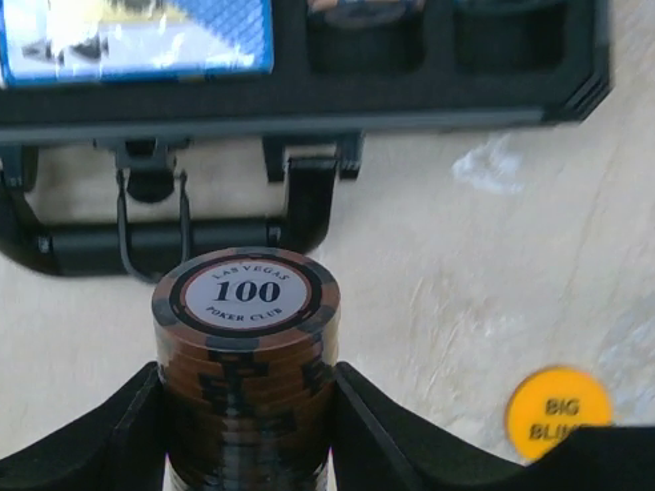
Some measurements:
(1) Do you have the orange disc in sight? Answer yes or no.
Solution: yes
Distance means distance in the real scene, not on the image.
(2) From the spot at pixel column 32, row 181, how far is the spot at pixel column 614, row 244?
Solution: approx. 0.254 m
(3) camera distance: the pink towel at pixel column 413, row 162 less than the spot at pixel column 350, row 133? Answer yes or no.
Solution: There isn't a pink towel in this view.
